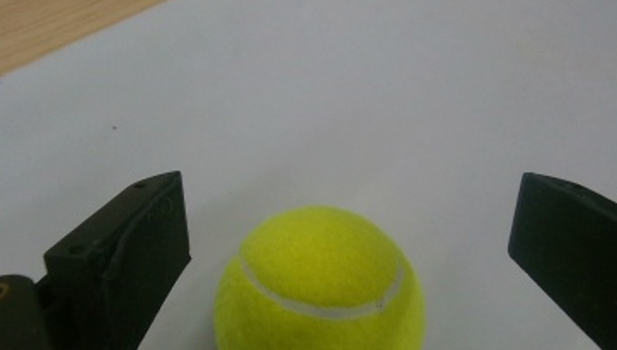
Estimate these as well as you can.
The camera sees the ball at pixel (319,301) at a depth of 3.6 inches.
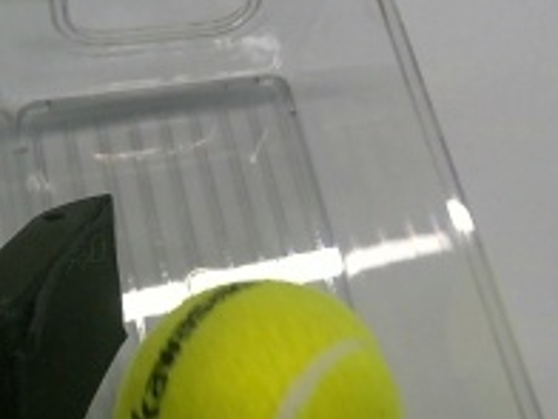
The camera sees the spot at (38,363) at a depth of 2.7 inches.
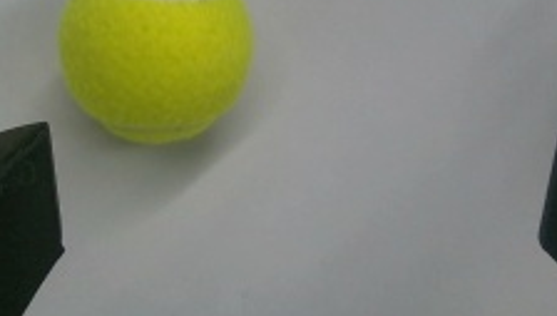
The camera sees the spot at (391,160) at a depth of 9.5 inches.
